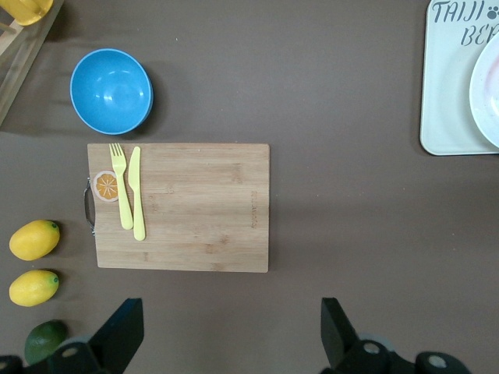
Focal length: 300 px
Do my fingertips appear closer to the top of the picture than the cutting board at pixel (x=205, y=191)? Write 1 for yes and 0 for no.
0
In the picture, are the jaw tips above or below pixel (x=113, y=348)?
above
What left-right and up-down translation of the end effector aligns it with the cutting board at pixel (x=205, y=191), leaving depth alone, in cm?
left: 7.4 cm, up: 2.7 cm
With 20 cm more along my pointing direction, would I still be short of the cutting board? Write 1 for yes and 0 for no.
1
